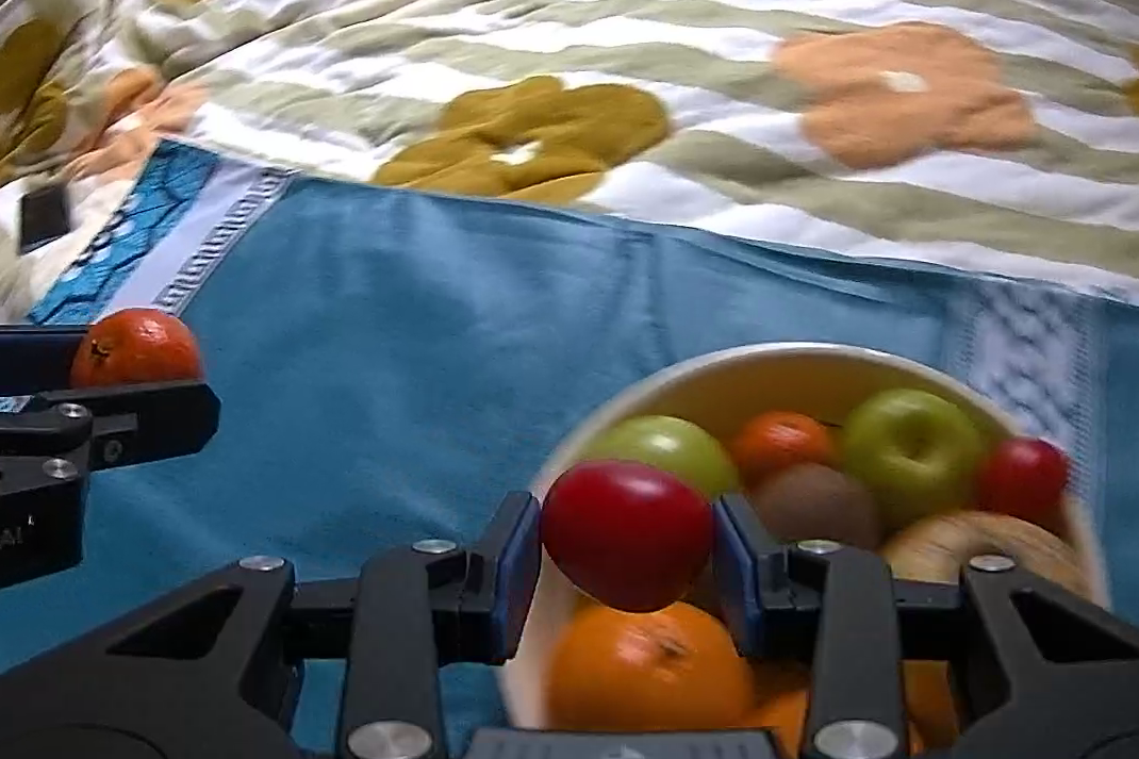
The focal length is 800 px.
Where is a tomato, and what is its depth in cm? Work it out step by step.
Pixel: (629, 532)
Edges: (592, 596), (656, 469)
Span in pixels = √((656 - 592)² + (596 - 469)²) = 142 px
Real span ≈ 2.5 cm
Distance = focal length × real span / span in pixels = 800 × 2.5 / 142 = 14.1 cm
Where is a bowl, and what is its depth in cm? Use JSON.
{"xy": [729, 388], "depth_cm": 29.4}
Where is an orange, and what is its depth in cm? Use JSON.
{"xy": [623, 672], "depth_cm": 20.2}
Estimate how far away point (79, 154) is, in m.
0.901
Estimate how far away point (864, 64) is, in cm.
79.7
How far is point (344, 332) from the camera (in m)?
0.372
